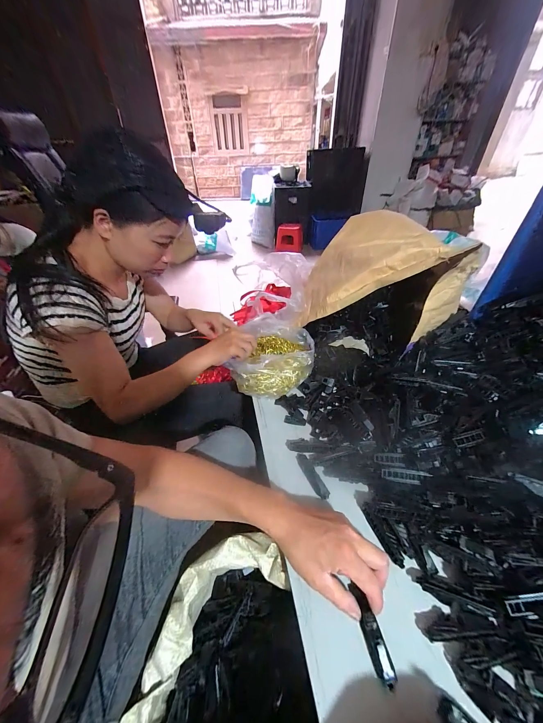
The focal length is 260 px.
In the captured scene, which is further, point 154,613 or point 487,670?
point 154,613

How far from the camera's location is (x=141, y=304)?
2.302 feet

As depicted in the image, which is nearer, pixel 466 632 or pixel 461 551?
pixel 466 632

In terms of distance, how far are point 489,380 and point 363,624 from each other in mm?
405

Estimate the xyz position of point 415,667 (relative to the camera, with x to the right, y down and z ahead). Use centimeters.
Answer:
(15.3, 32.6, 27.5)

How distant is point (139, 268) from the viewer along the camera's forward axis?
520 mm

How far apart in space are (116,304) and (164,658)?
0.63 meters

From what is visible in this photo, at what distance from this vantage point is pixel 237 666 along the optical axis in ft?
1.29

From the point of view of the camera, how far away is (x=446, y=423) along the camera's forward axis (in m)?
0.44

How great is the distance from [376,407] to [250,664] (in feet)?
1.49

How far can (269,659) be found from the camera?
0.39m

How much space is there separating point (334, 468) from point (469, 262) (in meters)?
0.45

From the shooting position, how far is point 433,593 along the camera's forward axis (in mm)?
318

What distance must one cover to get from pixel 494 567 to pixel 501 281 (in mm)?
528

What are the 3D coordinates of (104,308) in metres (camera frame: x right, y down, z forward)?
(-0.331, -0.106, 0.512)

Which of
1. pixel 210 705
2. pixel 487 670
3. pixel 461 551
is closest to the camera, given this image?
pixel 487 670

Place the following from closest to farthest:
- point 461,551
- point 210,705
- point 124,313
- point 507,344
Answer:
point 461,551
point 210,705
point 507,344
point 124,313

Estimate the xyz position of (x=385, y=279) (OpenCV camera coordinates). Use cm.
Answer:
(23.1, -16.7, 52.6)

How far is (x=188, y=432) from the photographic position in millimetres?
696

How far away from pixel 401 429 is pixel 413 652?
279 mm

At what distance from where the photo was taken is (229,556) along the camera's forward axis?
0.40 meters

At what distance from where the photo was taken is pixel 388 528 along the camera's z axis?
0.37 metres

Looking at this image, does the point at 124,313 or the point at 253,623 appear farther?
the point at 124,313
